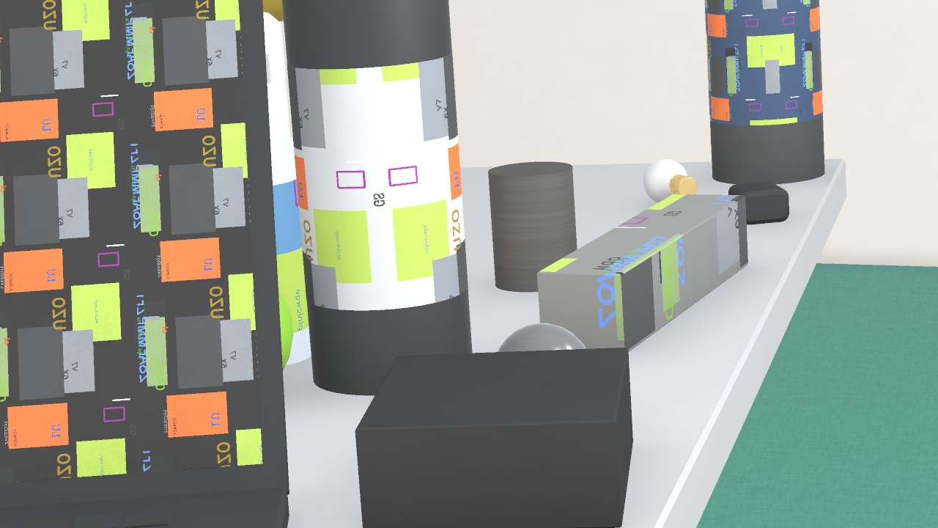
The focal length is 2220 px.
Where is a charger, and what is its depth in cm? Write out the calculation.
Location: (763, 202)
Edges: (757, 183), (761, 223)
Size in pixels = √((761 − 757)² + (223 − 183)²) = 40 px
Actual size ≈ 2.5 cm
Depth = focal length × actual size ÷ size in pixels = 2220 × 2.5 ÷ 40 = 138.8 cm
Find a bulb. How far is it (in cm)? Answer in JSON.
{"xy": [667, 180], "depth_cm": 141.2}
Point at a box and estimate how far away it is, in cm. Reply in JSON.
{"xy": [498, 441], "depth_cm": 80.8}
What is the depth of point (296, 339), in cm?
108.3
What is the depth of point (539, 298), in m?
1.067
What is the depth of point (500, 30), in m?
4.831
